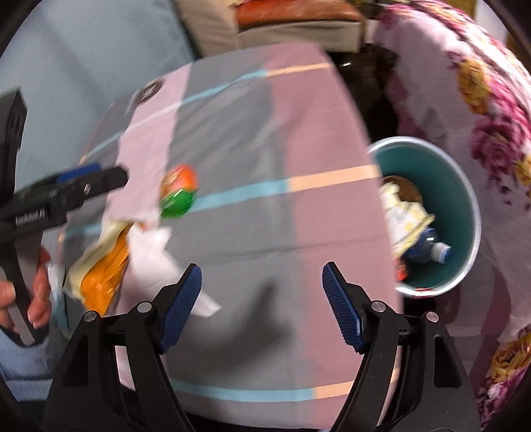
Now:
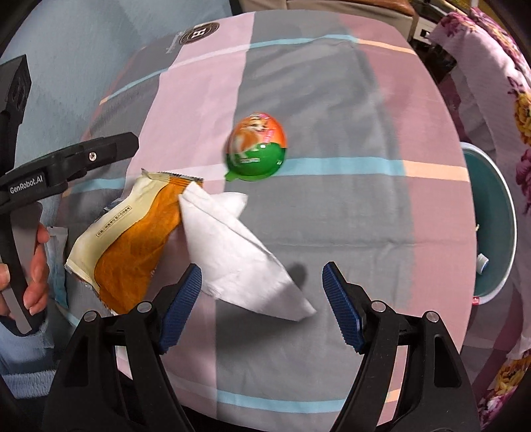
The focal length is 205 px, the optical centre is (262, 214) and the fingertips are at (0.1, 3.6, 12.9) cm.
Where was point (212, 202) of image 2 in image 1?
[149, 238]
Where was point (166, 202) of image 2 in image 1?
[124, 240]
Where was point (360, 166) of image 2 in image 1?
[248, 193]
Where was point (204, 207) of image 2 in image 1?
[144, 243]
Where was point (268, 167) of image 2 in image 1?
[182, 207]
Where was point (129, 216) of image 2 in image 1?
[102, 251]
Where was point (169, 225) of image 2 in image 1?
[124, 258]
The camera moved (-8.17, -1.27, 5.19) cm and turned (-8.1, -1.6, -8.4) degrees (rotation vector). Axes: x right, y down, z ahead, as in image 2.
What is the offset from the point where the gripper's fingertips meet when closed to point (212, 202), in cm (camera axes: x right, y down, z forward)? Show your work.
Same point in image 1: (149, 238)
Lens distortion: too large to triangulate
Depth by eye: about 13.6 cm
Right of the camera = (x - centre x) * depth / focal length = (212 - 262) * 13.6 / 205 = -3.3 cm
Down from the camera = (y - centre y) * depth / focal length = (202 - 214) * 13.6 / 205 = -0.8 cm
From the fingertips = (right, down, depth) - fingertips = (-3.3, -0.8, 13.6) - (0.1, 3.6, 12.9) = (-3.4, -4.4, 0.7) cm
Would closing now pinch that exact spot? no
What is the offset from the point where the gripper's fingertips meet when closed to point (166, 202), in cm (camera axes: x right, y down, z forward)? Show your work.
Same point in image 1: (124, 240)
Lens distortion: too large to triangulate
Depth by eye: about 16.4 cm
Right of the camera: about -8.3 cm
Down from the camera: about -1.0 cm
From the fingertips = (right, down, depth) - fingertips = (-8.3, -1.0, 16.4) - (0.1, 3.6, 12.9) = (-8.4, -4.6, 3.5) cm
Would closing now pinch that exact spot? no
